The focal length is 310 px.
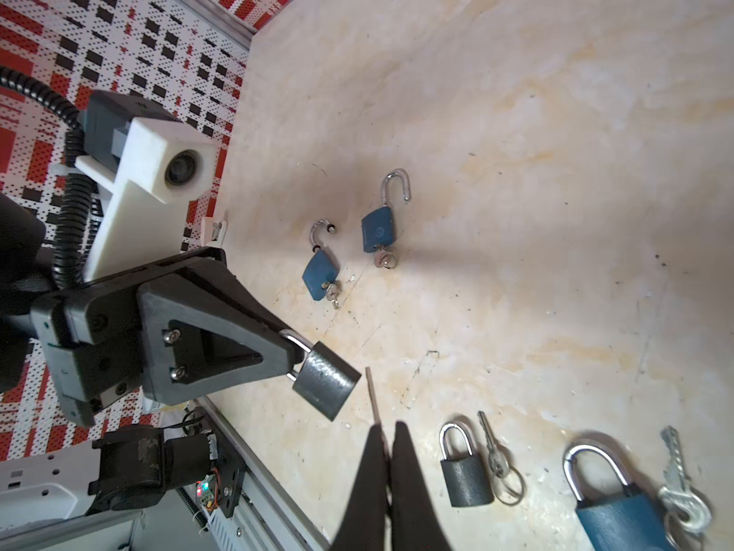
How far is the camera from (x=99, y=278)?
16.6 cm

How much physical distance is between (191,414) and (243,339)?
538 mm

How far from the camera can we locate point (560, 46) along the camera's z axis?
22.1cm

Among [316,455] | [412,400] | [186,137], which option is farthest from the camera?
[316,455]

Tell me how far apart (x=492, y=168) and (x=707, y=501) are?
0.725ft

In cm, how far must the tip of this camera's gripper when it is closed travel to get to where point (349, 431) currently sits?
24.1

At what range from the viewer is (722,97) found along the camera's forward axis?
0.156 meters

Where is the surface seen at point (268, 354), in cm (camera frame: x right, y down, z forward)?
(-5.0, 3.8, 16.2)

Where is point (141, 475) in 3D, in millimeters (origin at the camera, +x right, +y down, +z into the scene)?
(-276, 229, 398)

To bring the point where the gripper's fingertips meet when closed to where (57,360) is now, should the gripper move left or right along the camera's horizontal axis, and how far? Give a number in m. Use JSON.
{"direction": "left", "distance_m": 0.143}

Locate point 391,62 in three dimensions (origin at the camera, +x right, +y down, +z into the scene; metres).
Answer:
(0.030, -0.233, 0.356)

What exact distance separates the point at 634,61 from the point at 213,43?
837mm

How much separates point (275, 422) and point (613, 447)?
1.183ft

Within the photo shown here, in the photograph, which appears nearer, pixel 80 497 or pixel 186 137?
pixel 186 137

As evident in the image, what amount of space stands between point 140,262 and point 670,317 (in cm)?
29.5

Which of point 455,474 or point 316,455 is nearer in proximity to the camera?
point 455,474

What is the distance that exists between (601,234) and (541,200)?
0.045 metres

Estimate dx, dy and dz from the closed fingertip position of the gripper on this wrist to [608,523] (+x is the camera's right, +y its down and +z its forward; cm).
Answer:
(12.1, 7.2, 6.1)

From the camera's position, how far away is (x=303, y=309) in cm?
40.3

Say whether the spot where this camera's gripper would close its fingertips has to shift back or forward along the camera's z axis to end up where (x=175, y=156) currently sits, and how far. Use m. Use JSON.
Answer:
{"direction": "forward", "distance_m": 0.054}

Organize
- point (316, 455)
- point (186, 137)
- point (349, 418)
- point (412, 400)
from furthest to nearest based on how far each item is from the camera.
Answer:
point (316, 455) → point (349, 418) → point (412, 400) → point (186, 137)

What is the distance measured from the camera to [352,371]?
0.156m

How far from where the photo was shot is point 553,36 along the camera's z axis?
0.742 ft

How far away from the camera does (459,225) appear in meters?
0.260

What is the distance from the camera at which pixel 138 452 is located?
41.1cm

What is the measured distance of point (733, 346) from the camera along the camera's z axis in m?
0.142

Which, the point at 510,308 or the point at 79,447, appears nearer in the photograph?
the point at 510,308
